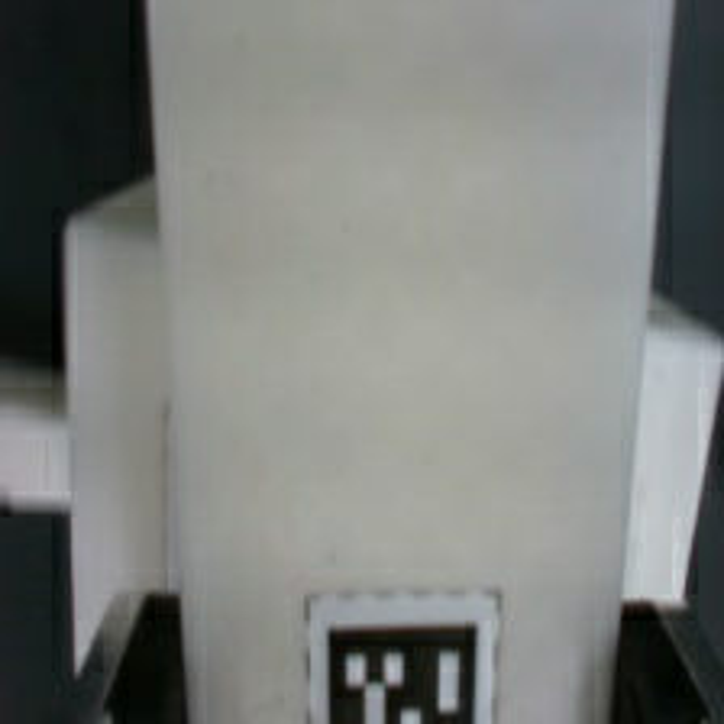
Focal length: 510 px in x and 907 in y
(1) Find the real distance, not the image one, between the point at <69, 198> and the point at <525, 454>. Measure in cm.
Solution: about 21.7 centimetres
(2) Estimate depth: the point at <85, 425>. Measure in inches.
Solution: about 4.1 inches
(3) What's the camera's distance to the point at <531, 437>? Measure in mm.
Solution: about 66 millimetres
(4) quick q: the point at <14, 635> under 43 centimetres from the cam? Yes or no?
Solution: yes
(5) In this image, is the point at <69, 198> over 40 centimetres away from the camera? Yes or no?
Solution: no
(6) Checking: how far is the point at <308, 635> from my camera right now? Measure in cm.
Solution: about 6.9 centimetres
